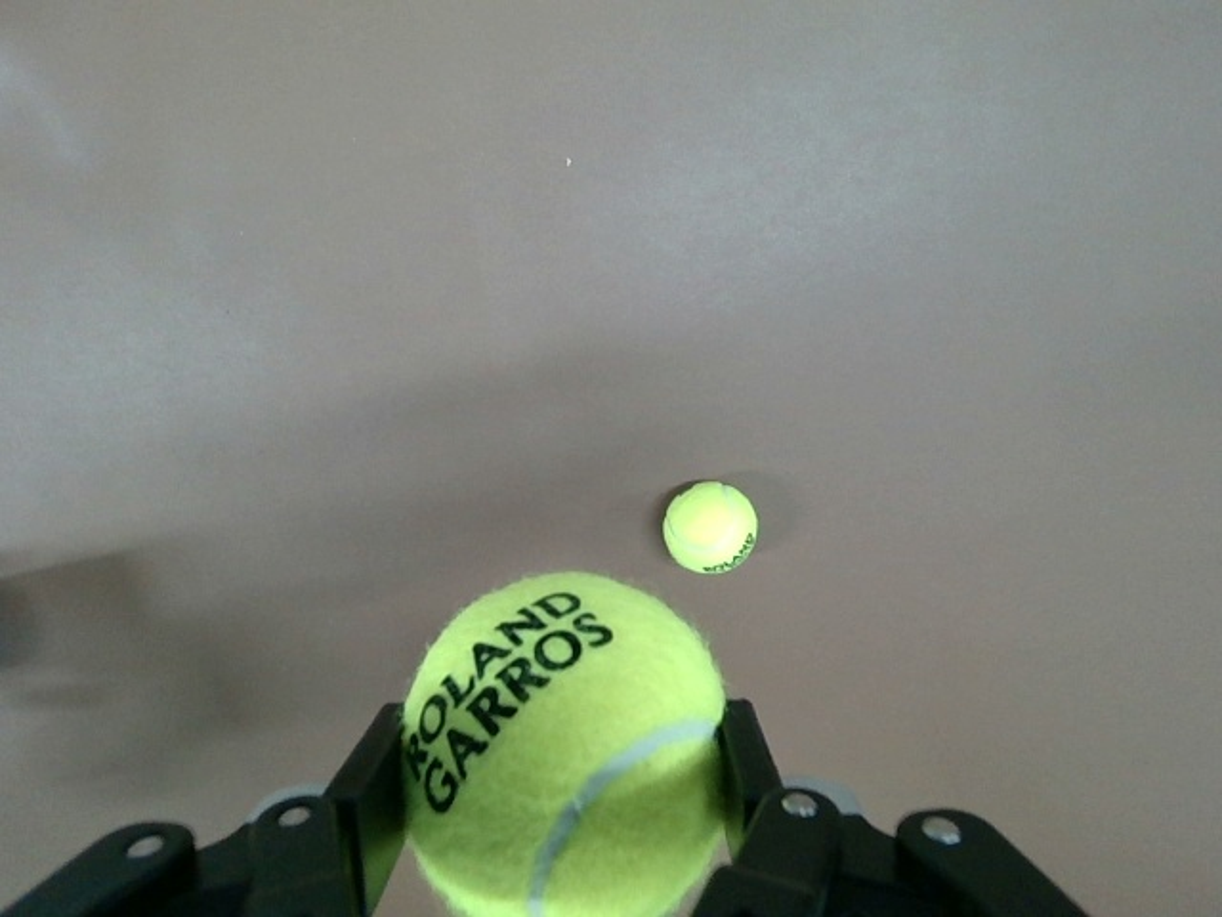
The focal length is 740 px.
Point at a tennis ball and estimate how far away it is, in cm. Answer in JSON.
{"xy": [566, 702], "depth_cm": 12.0}
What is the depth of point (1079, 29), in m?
0.481
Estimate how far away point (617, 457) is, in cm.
56.8
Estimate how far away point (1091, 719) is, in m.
0.600
